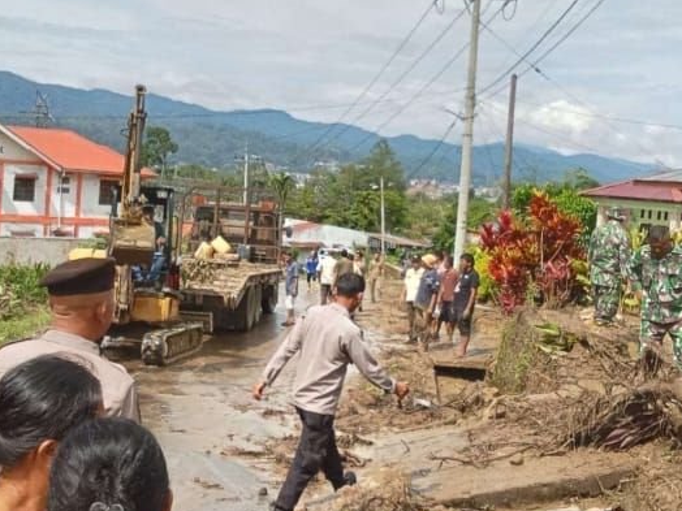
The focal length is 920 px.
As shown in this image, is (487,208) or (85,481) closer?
(85,481)

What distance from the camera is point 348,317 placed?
603 cm

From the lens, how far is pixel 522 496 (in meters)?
6.06

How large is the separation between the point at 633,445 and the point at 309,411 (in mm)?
2483

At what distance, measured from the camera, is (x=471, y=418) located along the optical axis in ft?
29.6

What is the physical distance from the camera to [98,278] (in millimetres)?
3241

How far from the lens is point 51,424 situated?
2278 mm

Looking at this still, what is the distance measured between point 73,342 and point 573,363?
6.88 m

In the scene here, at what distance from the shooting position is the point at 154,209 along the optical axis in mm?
14597

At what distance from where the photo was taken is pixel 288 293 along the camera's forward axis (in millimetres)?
21295

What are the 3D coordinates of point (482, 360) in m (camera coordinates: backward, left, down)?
(-12.79, -1.96, 1.47)

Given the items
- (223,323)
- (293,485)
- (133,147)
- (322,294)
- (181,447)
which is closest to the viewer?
(293,485)

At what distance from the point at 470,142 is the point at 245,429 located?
11.9 meters

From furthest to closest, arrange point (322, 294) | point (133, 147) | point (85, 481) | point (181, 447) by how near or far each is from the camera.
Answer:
point (322, 294)
point (133, 147)
point (181, 447)
point (85, 481)

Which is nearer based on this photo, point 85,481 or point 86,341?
point 85,481

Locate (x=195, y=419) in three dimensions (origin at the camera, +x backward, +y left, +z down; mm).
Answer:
(-10122, 1612, 1822)

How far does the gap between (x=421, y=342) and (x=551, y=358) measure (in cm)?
676

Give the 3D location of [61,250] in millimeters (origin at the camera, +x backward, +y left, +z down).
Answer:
(-28496, 8747, -163)

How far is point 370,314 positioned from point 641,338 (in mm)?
15621

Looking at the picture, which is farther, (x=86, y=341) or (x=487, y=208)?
(x=487, y=208)

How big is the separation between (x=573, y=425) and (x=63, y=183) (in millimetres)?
36131

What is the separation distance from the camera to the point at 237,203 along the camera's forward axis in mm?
21970

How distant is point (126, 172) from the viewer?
524 inches
